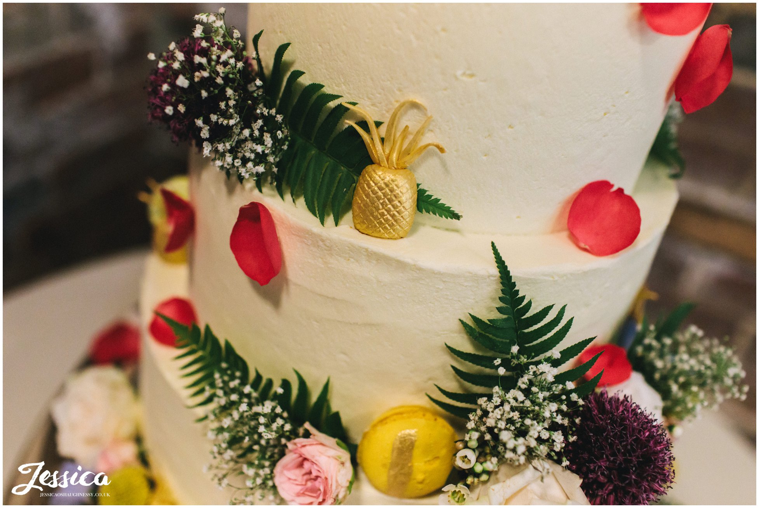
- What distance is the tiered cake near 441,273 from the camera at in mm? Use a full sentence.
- Seen from the camera, the tiered cake near 441,273 lies at a depth of 312 mm.
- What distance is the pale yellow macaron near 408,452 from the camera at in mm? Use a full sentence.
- Seen from the camera, the pale yellow macaron near 408,452 lies at a depth of 335 mm.
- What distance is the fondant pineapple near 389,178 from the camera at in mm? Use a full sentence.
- Seen from the camera, the fondant pineapple near 389,178 lies at a depth of 309 mm.
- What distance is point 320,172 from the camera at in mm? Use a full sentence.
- Seen from the camera, point 320,172 lies at a depth of 328 mm.
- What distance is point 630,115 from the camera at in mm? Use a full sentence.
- Seen from the camera, point 630,115 lies at a depth of 324 mm.
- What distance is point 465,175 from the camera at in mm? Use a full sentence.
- Seen from the camera, point 465,175 lies at a depth of 320 mm.
